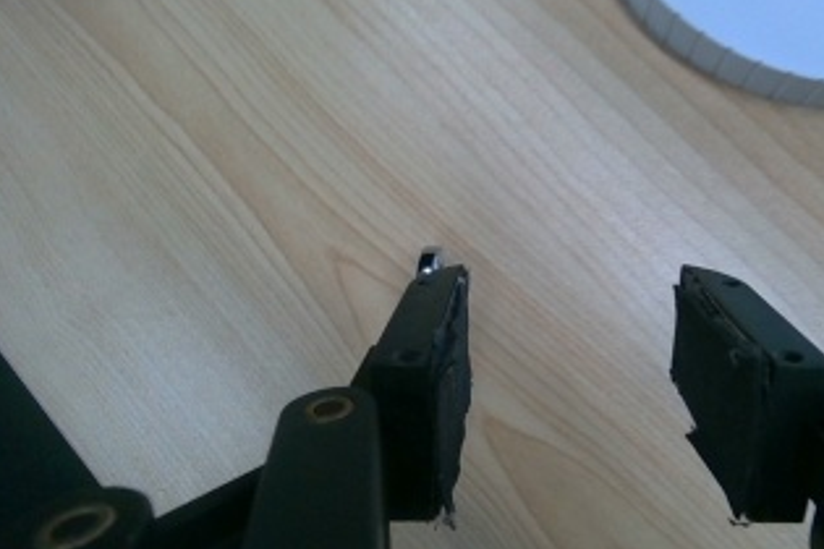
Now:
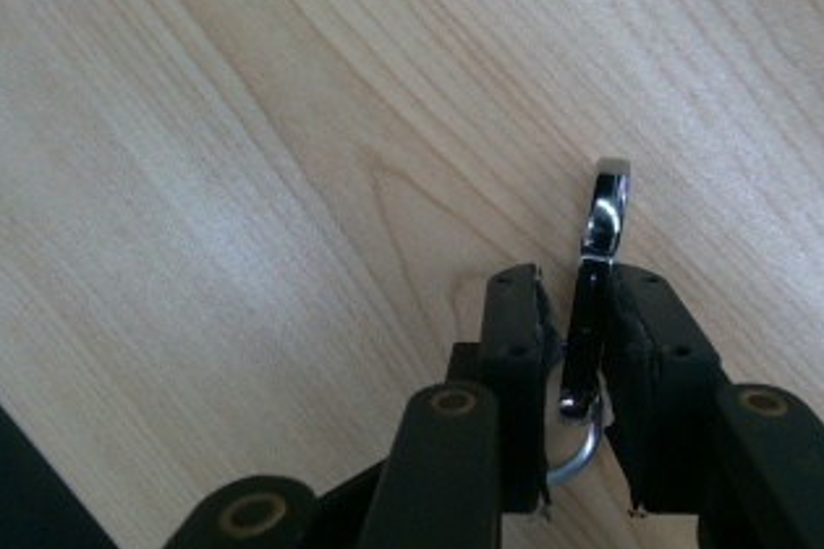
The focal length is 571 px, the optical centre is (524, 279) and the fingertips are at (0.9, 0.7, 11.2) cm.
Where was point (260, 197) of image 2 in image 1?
[263, 283]
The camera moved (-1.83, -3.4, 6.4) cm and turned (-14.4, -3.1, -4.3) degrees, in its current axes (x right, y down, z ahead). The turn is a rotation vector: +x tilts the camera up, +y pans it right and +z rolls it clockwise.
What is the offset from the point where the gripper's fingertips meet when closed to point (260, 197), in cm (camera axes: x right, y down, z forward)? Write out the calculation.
Match in image 1: (263, 283)
Lens distortion: small
Without the rotation = (263, 283) rotated by (14.4, 3.1, 4.3) degrees = (297, 119)
Disparity in y = 119 - 197 = -78 px
Pixels from centre = 119 - 279 = -160 px
Depth = (focal length * move down - pixels from centre * move ahead) / disparity = (571 * (-3.4) - (-160) * 6.4) / (-78) = (-1941.4 - (-1024)) / (-78) = -917.4 / (-78) = 11.8 cm
Right of the camera = (x - centre x) * depth / focal length = (260 - 524) * 11.8 / 571 = -5.5 cm
Down from the camera = (y - centre y) * depth / focal length = (197 - 279) * 11.8 / 571 = -1.7 cm
Offset = (right, down, depth) - fingertips = (-5.5, -1.7, 11.8) - (0.9, 0.7, 11.2) = (-6.4, -2.4, 0.6) cm
Between the fingers? no
